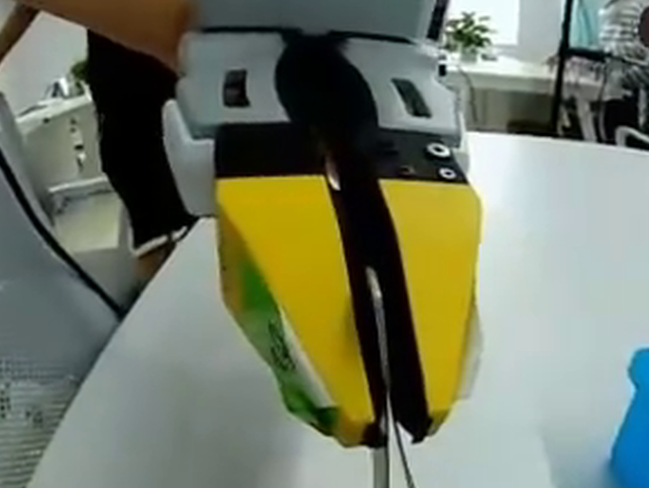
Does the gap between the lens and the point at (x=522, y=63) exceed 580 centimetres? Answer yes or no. No.
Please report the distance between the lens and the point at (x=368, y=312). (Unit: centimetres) 7.5 centimetres.
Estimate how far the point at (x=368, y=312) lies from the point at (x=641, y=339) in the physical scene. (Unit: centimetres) 23.7 centimetres.
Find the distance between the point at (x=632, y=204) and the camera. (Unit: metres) 0.429 metres.
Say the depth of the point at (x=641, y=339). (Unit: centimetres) 22.8 centimetres.
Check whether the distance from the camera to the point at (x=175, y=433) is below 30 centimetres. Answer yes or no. Yes.
